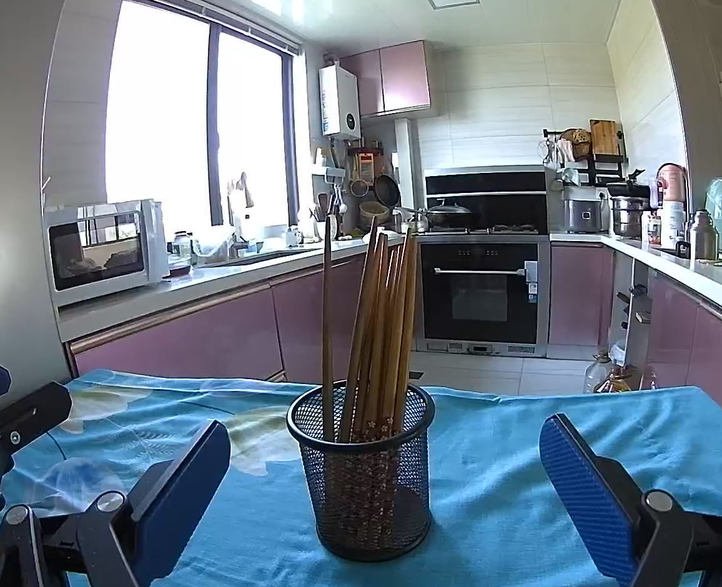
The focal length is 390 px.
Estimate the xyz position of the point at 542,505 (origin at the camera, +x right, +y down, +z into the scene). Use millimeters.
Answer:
(133, 155, 228)

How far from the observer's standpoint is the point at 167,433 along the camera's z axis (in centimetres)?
37.4

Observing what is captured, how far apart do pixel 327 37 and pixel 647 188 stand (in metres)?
2.313

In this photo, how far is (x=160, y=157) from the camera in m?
1.550

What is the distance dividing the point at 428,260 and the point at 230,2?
2.067 m

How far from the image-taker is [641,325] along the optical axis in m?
1.323

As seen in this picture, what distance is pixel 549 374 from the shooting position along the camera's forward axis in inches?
79.62

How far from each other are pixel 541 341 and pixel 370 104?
2111 millimetres

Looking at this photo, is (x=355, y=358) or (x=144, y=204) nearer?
(x=355, y=358)

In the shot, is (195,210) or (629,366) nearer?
(629,366)

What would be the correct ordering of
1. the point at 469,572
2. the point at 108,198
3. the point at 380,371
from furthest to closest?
the point at 108,198
the point at 380,371
the point at 469,572

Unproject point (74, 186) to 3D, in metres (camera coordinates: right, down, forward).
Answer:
(-1.040, -0.402, 1.063)

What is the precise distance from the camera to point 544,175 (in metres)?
2.419

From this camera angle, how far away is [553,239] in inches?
81.53

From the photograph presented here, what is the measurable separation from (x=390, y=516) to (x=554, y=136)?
9.461 ft

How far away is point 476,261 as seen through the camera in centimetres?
232.3

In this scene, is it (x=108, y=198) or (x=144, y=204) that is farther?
(x=108, y=198)

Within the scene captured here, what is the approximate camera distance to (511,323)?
2311 millimetres

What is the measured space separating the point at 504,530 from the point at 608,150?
2.860 metres

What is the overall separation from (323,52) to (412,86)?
72.9cm

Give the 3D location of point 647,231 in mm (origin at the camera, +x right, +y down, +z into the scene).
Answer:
(1366, -324, 1454)

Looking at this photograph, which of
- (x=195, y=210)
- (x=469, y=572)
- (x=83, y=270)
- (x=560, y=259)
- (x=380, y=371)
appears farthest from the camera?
(x=560, y=259)

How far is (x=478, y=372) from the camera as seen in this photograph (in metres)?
2.184
